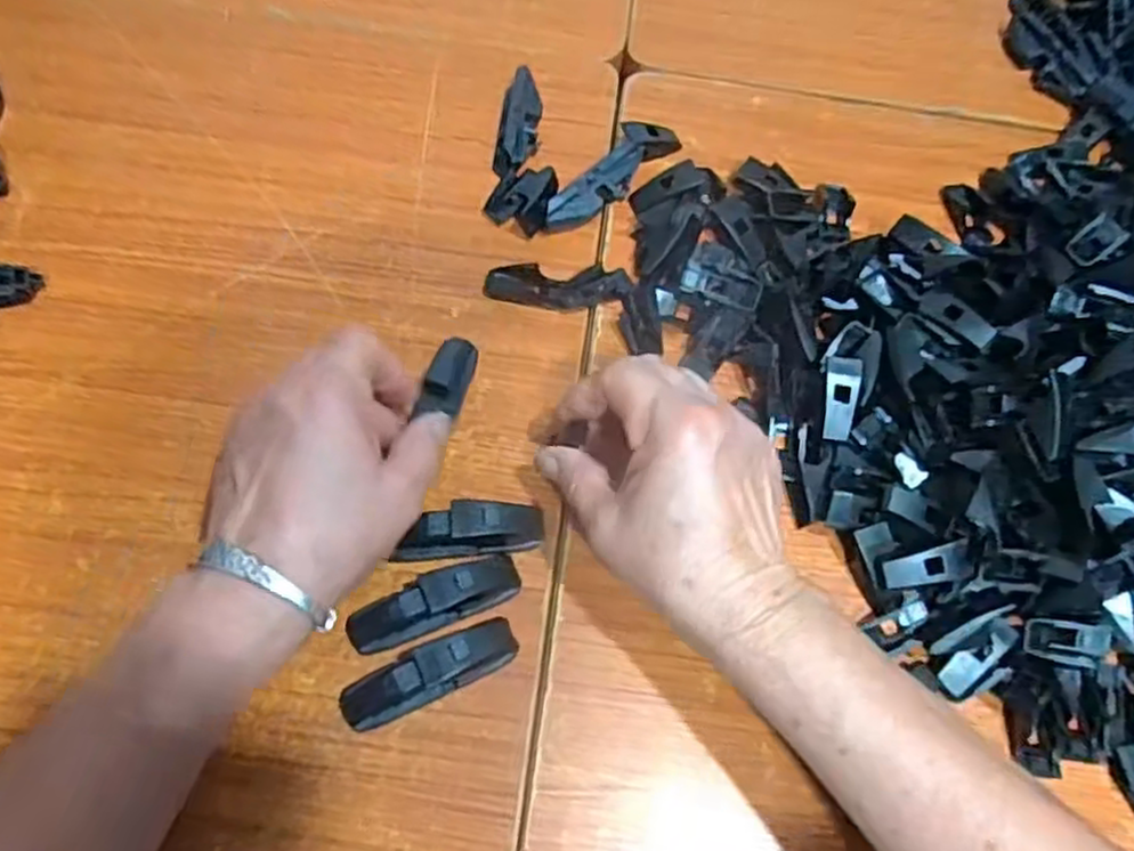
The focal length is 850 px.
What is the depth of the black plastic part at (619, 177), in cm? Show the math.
Endpoints: (544, 231), (663, 126)
True span ≈ 9.1 cm
Span in pixels = √((663 − 544)² + (231 − 126)²) = 159 px
Depth = focal length × true span ÷ span in pixels = 850 × 9.1 ÷ 159 = 48.6 cm
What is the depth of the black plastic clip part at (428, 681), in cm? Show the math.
Endpoints: (342, 715), (512, 630)
True span ≈ 8.0 cm
Span in pixels = √((512 − 342)² + (715 − 630)²) = 190 px
Depth = focal length × true span ÷ span in pixels = 850 × 8.0 ÷ 190 = 35.8 cm
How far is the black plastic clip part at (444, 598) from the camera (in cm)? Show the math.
Endpoints: (348, 635), (515, 566)
True span ≈ 7.9 cm
Span in pixels = √((515 − 348)² + (635 − 566)²) = 181 px
Depth = focal length × true span ÷ span in pixels = 850 × 7.9 ÷ 181 = 37.1 cm
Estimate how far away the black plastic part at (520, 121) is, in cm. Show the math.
Endpoints: (523, 65), (503, 179)
True span ≈ 6.8 cm
Span in pixels = √((523 − 503)² + (179 − 65)²) = 116 px
Depth = focal length × true span ÷ span in pixels = 850 × 6.8 ÷ 116 = 49.8 cm
